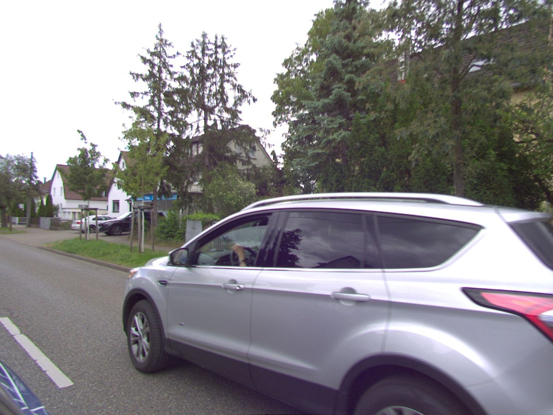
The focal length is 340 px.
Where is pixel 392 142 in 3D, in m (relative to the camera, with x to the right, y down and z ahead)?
(3.37, -1.82, 9.88)

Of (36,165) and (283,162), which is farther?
(36,165)

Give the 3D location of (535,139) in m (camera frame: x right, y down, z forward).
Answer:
(5.44, -1.39, 7.14)

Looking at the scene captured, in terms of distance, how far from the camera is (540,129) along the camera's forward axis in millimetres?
6741

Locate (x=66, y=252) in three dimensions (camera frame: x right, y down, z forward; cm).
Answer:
(-849, 177, 1411)

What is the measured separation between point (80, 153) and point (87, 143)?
0.57 m

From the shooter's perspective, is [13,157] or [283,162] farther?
[13,157]

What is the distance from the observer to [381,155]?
9.12 metres

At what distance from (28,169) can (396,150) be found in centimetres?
4403

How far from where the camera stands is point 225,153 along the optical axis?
25351 millimetres

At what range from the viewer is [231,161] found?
24590 mm

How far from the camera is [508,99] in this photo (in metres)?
4.00

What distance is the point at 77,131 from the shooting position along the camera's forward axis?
55.8 ft

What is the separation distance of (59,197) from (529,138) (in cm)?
6946

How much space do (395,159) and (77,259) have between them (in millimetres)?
11553

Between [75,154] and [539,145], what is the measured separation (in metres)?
18.3

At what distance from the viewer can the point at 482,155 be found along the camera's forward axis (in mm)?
8405

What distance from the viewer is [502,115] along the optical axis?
14.1ft

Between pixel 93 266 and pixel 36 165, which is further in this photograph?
pixel 36 165

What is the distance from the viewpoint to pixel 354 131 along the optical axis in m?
9.41

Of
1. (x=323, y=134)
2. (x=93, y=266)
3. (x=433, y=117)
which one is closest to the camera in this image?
(x=433, y=117)

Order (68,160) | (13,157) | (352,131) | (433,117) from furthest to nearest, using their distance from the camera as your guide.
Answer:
(13,157) > (68,160) > (352,131) > (433,117)

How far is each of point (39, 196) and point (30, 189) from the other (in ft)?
5.39
